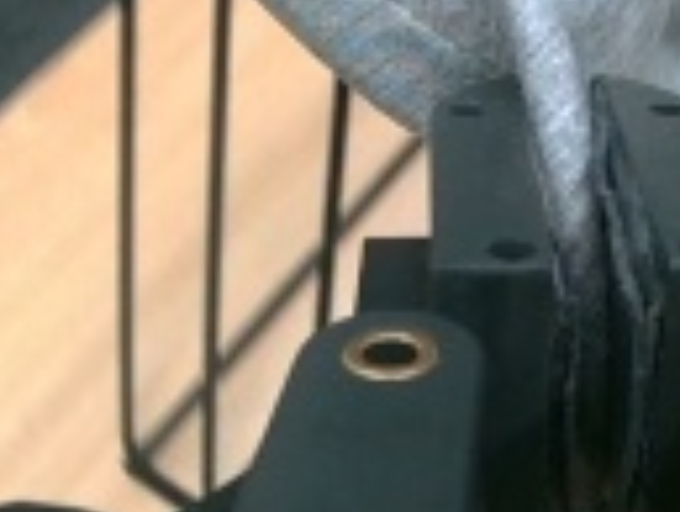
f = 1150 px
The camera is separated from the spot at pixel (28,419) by 337 mm.
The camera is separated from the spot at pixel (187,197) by 375 mm.
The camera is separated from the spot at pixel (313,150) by 373 mm.
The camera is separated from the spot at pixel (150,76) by 414 mm.
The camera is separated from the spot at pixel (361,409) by 72 mm.
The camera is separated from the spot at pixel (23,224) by 386 mm.
